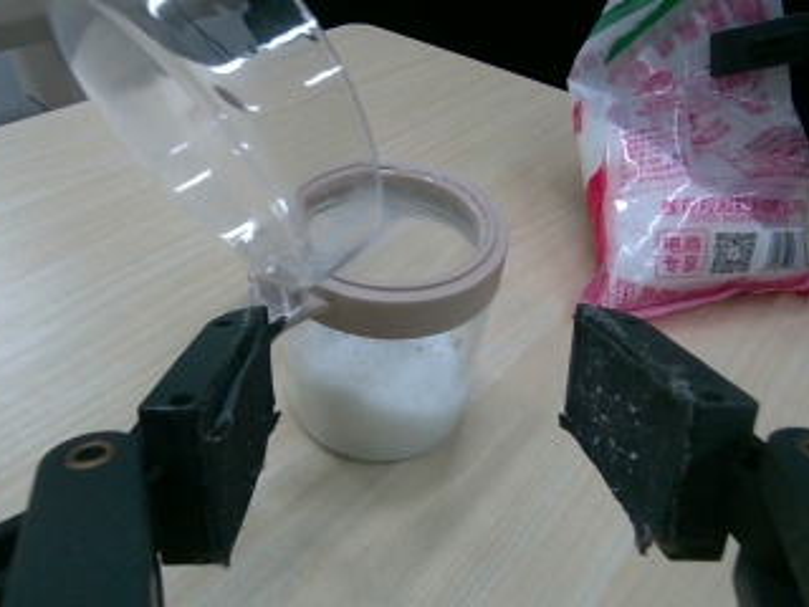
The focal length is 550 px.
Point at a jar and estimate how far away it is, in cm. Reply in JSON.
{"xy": [372, 385], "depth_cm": 18.8}
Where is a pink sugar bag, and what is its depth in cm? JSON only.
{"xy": [693, 145], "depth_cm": 29.8}
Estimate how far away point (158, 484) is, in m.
0.070
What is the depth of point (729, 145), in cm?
29.6
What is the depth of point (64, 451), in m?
0.067
